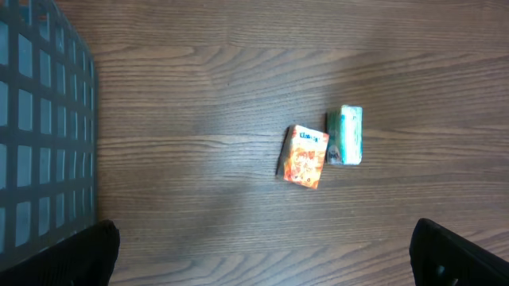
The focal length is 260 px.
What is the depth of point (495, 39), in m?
0.426
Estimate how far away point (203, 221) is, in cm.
33.8
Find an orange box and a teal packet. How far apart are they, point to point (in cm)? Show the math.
Orange box: at (305, 148), depth ≈ 33.6 cm
Teal packet: at (345, 118), depth ≈ 32.4 cm
Difference in the image plane ≈ 6.1 cm
Depth difference = 33.6 - 32.4 = 1.2 cm
Total distance = sqrt(difference in the image plane^2 + depth difference^2) = sqrt(6.1^2 + 1.2^2) = 6.2 cm
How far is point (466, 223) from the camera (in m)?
0.395
